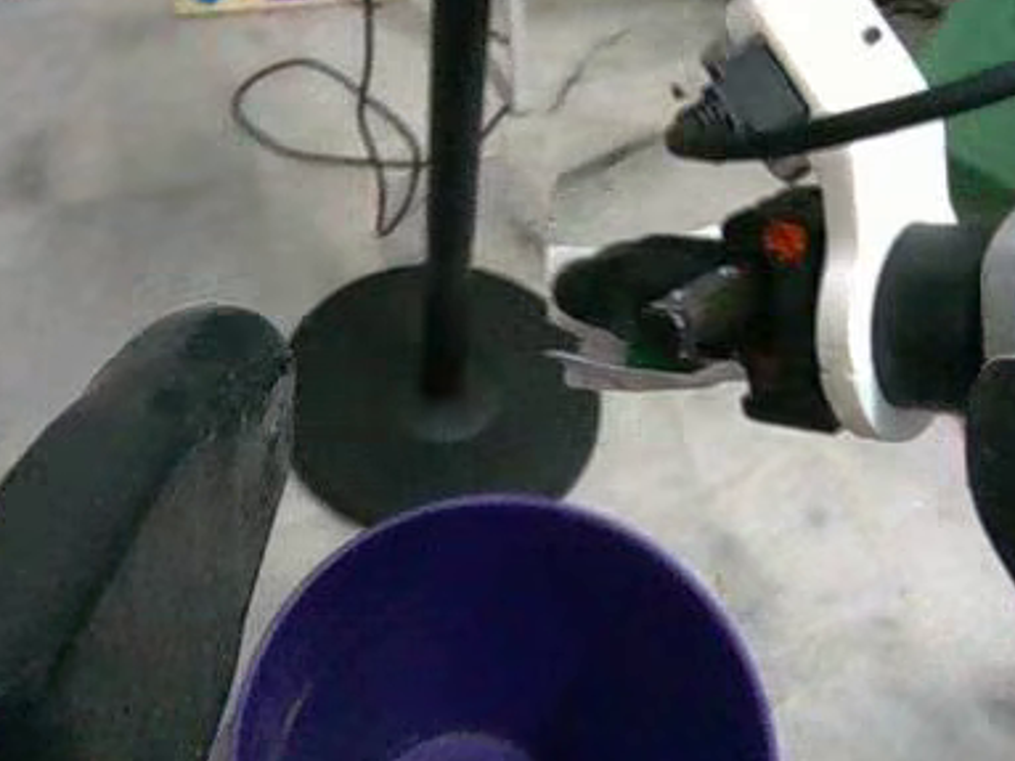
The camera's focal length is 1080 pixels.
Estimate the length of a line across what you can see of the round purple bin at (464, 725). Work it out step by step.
Physical span ≈ 26.0 cm
Edges: (237, 725), (769, 725)
Span in the image = 769 - 237 = 532 px
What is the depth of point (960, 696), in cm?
87.8
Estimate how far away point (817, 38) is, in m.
0.248
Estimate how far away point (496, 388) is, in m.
0.943
